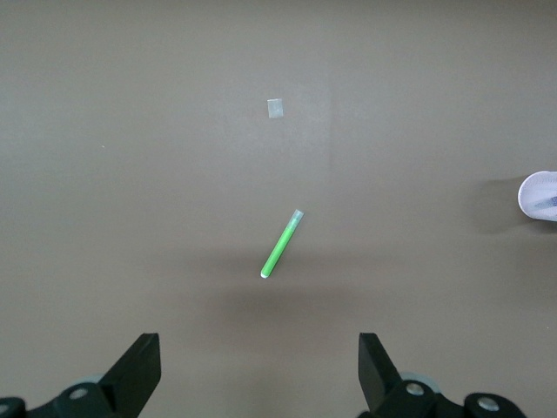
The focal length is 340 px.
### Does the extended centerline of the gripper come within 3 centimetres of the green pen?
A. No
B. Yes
A

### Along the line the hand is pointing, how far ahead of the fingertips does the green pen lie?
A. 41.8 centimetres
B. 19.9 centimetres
A

